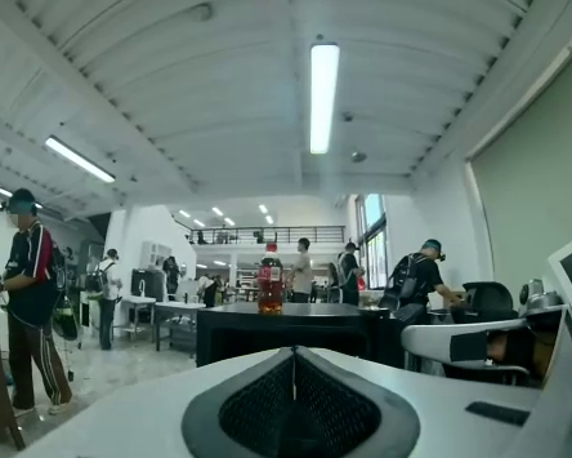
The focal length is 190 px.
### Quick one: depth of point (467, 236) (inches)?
70.9 in.

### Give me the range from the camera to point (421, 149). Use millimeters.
2324 mm.

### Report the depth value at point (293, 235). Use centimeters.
448.7 cm.

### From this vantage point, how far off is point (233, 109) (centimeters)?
186.0 cm.

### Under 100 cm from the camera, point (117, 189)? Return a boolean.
False

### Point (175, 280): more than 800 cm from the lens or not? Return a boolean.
False

